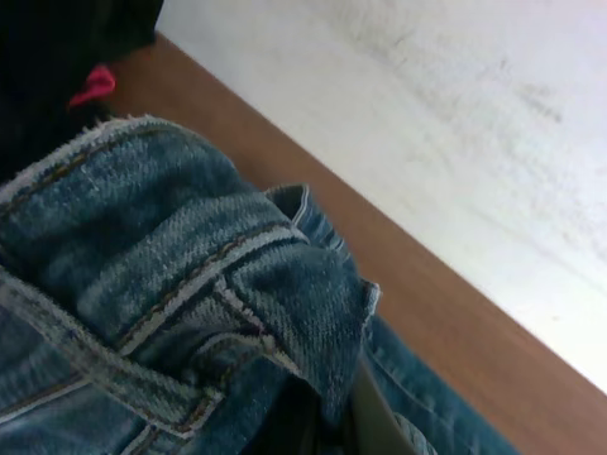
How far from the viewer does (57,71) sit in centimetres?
23.1

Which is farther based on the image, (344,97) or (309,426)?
(344,97)

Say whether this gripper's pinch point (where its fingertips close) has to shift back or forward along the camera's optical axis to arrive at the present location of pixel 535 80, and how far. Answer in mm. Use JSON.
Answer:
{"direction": "forward", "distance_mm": 185}

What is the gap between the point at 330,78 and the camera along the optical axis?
0.352 meters

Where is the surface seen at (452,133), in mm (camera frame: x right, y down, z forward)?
(123, -78, 332)

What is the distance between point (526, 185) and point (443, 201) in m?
0.073

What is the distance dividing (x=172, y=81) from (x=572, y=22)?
32.0cm

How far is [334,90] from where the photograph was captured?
35.7 cm

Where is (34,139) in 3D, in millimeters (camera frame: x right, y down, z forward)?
(-144, -47, 230)

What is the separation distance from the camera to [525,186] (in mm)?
328

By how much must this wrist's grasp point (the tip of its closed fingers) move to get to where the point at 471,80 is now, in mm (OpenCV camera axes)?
(120, -145, 205)

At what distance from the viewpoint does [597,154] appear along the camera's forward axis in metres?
0.289

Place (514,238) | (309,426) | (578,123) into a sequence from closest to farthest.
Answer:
(309,426)
(578,123)
(514,238)

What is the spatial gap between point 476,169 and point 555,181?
6.2cm

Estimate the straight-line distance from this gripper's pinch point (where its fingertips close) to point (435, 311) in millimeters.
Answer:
312

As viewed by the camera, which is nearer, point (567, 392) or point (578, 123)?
point (578, 123)

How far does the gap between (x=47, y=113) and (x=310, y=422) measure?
0.791 feet

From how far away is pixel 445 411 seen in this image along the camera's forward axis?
1.003 feet

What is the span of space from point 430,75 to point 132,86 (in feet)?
0.812

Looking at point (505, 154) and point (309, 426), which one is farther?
point (505, 154)

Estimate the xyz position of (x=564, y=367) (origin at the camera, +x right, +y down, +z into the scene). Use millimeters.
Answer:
(285, 153, 425)

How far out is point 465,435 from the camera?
30.5 cm

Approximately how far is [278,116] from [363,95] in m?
0.091

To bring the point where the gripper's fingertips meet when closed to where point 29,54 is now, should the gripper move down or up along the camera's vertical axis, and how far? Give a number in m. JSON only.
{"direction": "up", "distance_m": 0.122}

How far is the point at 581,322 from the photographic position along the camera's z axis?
38.3cm

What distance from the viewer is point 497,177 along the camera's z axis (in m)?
0.335

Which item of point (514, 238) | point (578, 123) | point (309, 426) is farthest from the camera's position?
point (514, 238)
